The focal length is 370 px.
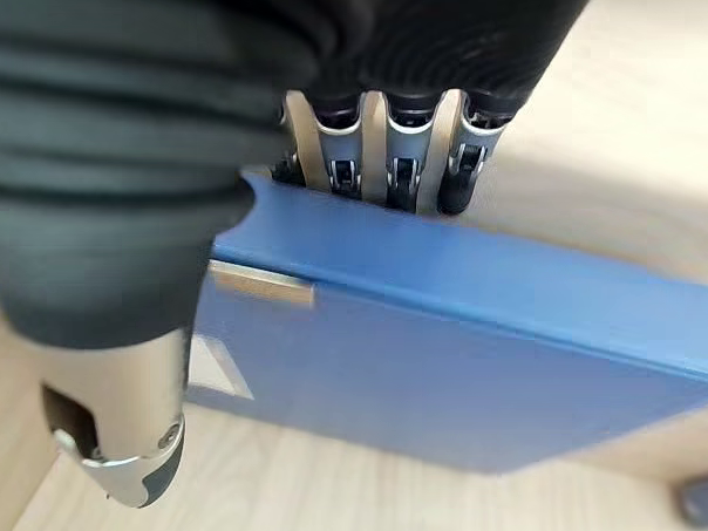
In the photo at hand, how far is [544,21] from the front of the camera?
66 millimetres

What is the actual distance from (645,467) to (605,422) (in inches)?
9.31

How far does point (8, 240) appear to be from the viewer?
4.8cm

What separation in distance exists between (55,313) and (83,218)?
0.02m

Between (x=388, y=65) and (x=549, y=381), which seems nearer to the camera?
(x=388, y=65)

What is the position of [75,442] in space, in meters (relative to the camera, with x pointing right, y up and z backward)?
(-0.059, -0.038, -0.073)

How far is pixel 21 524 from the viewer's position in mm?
238

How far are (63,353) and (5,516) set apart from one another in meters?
0.30

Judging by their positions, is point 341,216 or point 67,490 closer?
point 341,216

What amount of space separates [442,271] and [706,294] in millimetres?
104

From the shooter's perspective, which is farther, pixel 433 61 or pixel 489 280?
pixel 489 280

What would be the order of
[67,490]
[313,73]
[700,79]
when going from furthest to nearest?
[67,490] > [700,79] > [313,73]

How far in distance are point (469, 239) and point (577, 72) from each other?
0.198 feet

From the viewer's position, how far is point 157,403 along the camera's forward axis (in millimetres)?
72

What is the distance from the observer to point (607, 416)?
15.7 centimetres

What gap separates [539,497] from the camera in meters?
0.31

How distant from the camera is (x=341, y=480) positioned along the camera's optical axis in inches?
11.63

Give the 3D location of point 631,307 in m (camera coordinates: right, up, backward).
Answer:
(0.096, -0.015, -0.136)

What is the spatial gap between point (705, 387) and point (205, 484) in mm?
305

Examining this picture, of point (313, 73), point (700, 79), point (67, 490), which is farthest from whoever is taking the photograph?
point (67, 490)

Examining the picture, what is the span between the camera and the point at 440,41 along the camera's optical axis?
6.4 cm

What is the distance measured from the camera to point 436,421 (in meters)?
0.22

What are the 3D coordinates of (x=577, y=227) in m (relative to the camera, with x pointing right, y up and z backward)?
(0.098, 0.016, -0.171)
